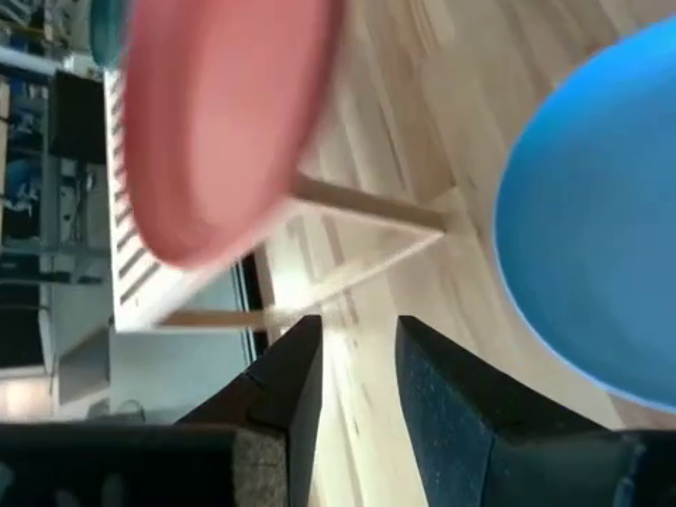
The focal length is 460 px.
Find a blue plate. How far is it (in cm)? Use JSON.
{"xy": [634, 204], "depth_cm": 25.8}
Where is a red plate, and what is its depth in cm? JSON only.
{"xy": [230, 58], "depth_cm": 22.7}
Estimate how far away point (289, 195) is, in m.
0.16
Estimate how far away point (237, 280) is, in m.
0.55
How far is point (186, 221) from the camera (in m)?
0.23
